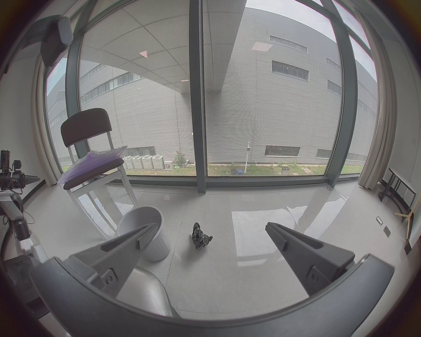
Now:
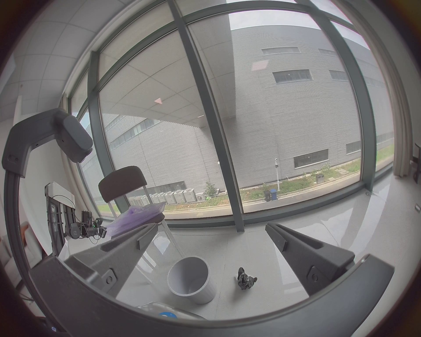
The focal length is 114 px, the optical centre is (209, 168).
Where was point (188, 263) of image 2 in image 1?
[142, 213]
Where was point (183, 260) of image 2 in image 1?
[137, 210]
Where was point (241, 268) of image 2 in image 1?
[196, 223]
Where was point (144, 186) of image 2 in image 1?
[108, 133]
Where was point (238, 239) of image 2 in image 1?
[198, 199]
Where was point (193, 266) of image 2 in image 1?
[147, 217]
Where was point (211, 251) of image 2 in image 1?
[170, 208]
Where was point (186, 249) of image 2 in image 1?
[144, 204]
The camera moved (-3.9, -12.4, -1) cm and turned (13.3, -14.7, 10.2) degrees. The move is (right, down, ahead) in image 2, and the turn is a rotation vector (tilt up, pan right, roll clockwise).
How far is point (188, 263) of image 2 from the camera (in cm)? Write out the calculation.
In image 1: (142, 213)
Lens distortion: too large to triangulate
Depth ≈ 51.5 cm
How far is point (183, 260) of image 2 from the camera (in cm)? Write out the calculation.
In image 1: (137, 210)
Lens distortion: too large to triangulate
Depth ≈ 50.9 cm
